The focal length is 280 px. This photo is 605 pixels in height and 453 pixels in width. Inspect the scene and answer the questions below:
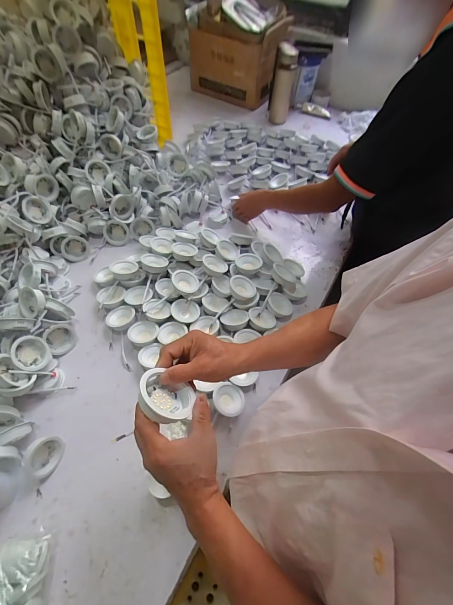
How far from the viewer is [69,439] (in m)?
0.551

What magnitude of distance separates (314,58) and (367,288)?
130.9 cm

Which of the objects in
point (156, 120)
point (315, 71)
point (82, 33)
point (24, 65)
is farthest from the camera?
point (315, 71)

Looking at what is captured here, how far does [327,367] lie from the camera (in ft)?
1.031

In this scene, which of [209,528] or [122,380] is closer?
[209,528]

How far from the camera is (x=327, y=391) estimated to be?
0.277 metres

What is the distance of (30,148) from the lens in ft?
2.795

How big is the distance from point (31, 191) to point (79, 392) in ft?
1.836

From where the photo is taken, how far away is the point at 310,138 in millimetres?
1225

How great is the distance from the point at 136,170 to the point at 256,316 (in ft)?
1.871

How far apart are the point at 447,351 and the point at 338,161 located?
84.0 cm

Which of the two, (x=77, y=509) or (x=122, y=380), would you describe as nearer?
(x=77, y=509)

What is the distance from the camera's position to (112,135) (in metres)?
0.882

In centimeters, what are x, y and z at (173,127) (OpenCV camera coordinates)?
(-21.5, -68.5, 115.6)

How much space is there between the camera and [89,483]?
515mm

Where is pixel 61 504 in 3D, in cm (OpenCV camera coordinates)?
(-30.7, 37.5, 49.4)

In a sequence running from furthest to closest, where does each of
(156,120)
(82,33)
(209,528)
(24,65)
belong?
(156,120), (82,33), (24,65), (209,528)

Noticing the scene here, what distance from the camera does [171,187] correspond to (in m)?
0.907

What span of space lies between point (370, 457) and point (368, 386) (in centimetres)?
5.4

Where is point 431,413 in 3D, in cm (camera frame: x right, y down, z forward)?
(12.9, 7.1, 17.9)

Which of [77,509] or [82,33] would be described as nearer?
[77,509]

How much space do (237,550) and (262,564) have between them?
2.6 cm

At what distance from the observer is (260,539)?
1.071 ft
